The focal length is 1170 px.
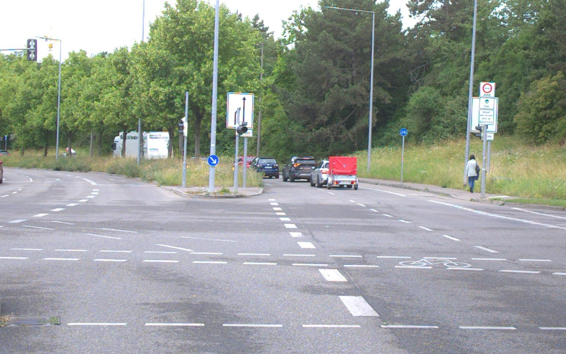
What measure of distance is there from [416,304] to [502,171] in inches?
1777

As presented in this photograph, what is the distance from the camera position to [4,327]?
10.1 meters

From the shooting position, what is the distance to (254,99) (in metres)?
53.5

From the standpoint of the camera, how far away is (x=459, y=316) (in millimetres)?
11185

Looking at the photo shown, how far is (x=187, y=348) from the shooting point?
9.21m

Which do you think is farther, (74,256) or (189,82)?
(189,82)

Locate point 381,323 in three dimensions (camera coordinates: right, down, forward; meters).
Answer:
(0.88, 1.30, 10.57)

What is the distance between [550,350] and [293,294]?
3892 millimetres

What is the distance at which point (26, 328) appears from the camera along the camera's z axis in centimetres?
1003

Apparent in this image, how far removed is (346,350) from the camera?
9.12 metres

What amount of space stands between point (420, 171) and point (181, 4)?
17565 mm

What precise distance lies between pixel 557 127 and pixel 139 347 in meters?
64.7

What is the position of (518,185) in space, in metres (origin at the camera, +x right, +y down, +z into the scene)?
(9.62, 0.35, 48.09)

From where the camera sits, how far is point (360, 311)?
37.3 feet

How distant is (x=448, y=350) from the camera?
362 inches

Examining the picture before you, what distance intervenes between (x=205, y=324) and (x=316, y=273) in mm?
4544

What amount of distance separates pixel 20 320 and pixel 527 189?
37991 millimetres

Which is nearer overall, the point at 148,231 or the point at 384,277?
the point at 384,277

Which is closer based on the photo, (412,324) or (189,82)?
(412,324)

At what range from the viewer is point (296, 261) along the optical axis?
55.4 ft

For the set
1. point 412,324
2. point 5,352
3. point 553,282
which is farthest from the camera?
point 553,282

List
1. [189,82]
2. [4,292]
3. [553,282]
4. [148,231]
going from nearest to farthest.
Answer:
[4,292] → [553,282] → [148,231] → [189,82]

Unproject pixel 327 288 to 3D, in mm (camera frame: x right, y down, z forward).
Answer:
(504, 1257, 13322)
